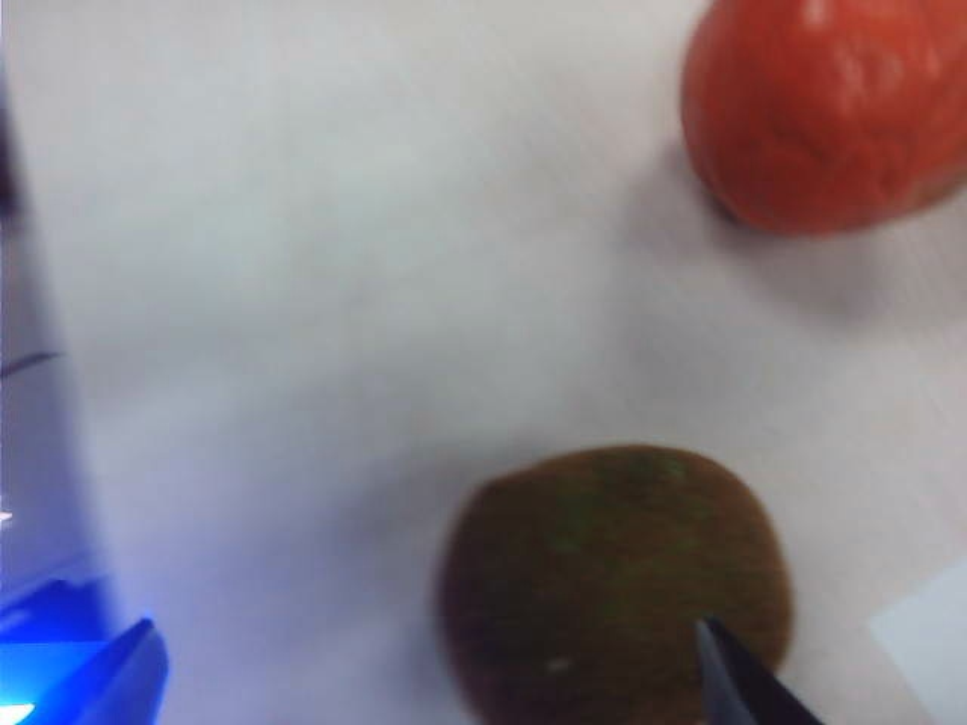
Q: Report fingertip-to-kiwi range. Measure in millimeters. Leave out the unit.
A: 39
